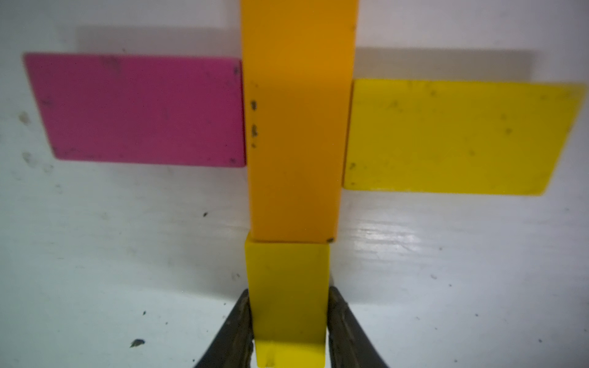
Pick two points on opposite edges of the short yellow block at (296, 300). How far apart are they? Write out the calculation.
Physical size ≈ 3.0 cm
Edge pixels: (250, 300), (327, 300)
Apparent size = 327 − 250 = 77 px
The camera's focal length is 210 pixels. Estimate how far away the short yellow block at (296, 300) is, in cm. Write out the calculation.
Distance = focal length × physical size ÷ apparent size = 210 × 3.0 ÷ 77 = 8.2 cm
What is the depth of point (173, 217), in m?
0.086
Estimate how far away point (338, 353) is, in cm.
7.7
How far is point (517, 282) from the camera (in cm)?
8.8
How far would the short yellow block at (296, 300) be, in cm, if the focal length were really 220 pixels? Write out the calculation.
Distance = focal length × physical size ÷ apparent size = 220 × 3.0 ÷ 77 = 8.6 cm
